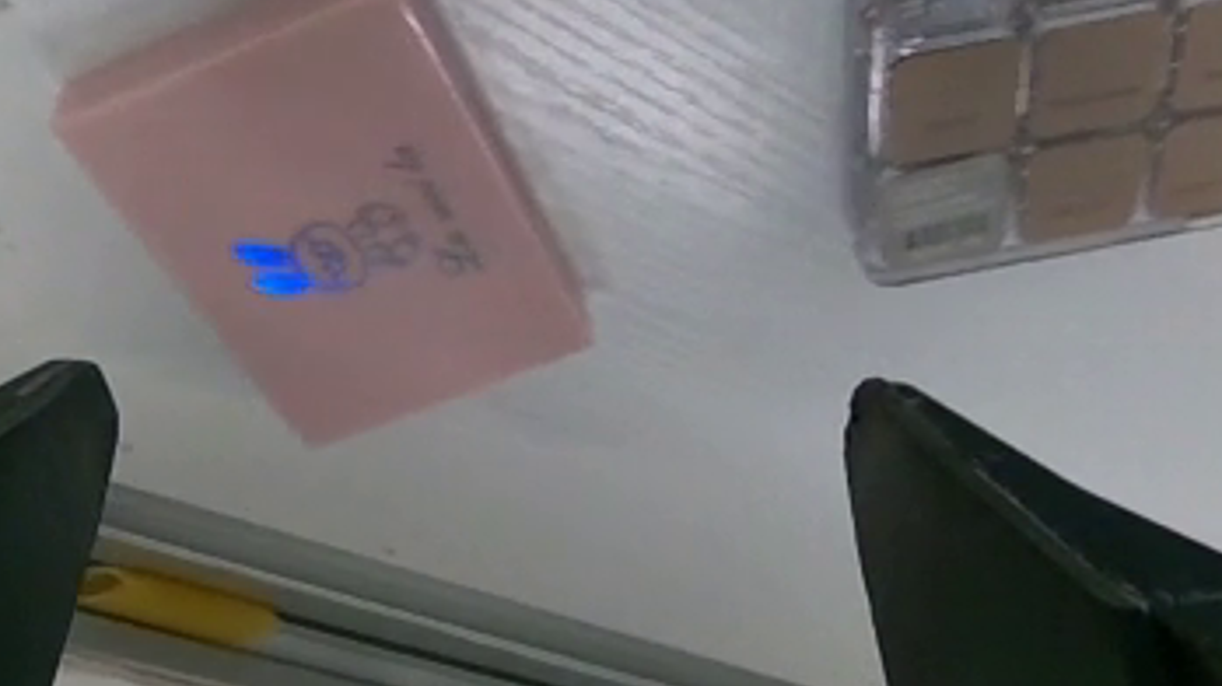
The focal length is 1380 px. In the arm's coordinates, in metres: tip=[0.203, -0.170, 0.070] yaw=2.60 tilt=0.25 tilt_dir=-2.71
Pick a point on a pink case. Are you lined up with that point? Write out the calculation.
Pink case: at (323, 222)
Where the gripper would land: (429, 129)
Error right in the image ≈ -0.017 m
Error up in the image ≈ -0.015 m
Image right, in the arm's axes = (cos(yaw), sin(yaw)) = (cos(2.60), sin(2.60)) = (-0.857, 0.516)
Image up, in the arm's axes = (-sin(yaw), cos(yaw)) = (-0.516, -0.857)
Move = error right × image right + error up × image up = -0.017 × (-0.857, 0.516) + (-0.015) × (-0.516, -0.857) = (0.022, 0.004) m
Target = tip + move = (0.203, -0.170) + (0.022, 0.004) = (0.225, -0.166) m
Length of the move = √(0.022² + 0.004²) = 0.022 m
Lined up (within 0.02 m)? 0.022 ≥ 0.02, so no
